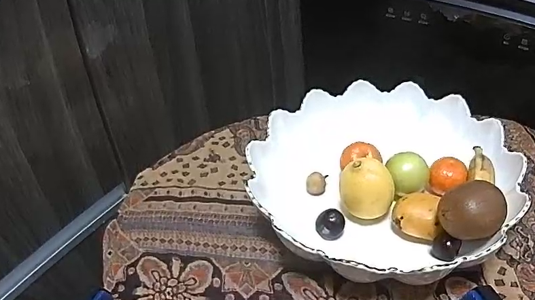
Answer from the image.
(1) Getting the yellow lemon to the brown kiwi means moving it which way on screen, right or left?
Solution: right
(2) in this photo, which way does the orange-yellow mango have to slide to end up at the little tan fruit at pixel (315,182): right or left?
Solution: left
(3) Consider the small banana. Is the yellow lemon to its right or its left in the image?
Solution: left
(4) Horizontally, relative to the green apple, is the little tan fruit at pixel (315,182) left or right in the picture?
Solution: left
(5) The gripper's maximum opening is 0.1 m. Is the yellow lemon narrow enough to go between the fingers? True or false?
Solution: true
